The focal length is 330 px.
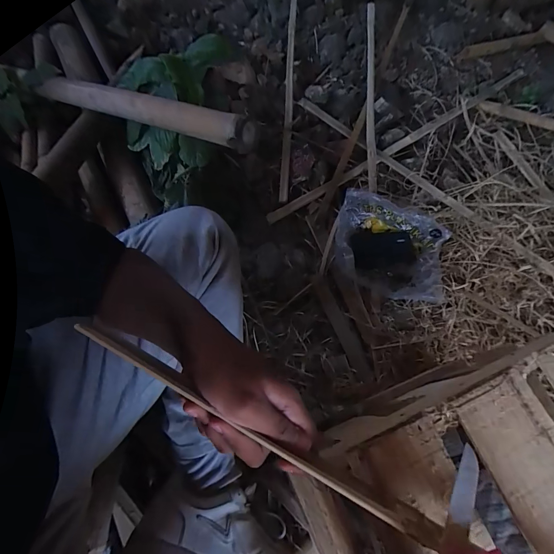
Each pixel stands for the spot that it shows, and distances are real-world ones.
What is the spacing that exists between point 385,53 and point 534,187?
602 mm

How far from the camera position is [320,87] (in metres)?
1.00

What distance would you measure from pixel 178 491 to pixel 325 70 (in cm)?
114.8

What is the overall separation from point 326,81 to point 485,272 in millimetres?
734

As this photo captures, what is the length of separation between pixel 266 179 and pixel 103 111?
38.8cm

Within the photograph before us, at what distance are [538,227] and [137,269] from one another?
2.969 ft

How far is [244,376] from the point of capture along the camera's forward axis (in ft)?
0.86

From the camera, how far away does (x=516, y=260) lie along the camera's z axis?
77.0cm

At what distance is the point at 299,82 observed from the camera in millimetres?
1048

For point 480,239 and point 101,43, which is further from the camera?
point 101,43

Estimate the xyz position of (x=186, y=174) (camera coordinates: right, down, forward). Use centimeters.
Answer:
(-18.3, -20.7, 67.2)

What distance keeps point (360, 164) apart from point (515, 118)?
0.51 metres

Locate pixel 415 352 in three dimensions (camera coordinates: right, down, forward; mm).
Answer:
(299, 164, 721)

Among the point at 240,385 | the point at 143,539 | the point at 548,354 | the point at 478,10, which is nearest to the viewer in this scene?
the point at 240,385

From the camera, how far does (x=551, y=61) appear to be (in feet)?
3.42

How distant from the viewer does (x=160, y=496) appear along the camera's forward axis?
0.47 m

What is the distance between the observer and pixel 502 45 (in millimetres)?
1044

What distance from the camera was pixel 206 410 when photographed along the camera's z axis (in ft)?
0.84

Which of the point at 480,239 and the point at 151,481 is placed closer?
the point at 151,481

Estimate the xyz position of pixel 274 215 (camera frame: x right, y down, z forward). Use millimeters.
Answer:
(-5, -157, 851)

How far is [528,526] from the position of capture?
11.67 inches

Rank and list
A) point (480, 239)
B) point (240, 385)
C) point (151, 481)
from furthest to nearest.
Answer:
1. point (480, 239)
2. point (151, 481)
3. point (240, 385)

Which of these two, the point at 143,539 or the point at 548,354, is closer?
the point at 548,354
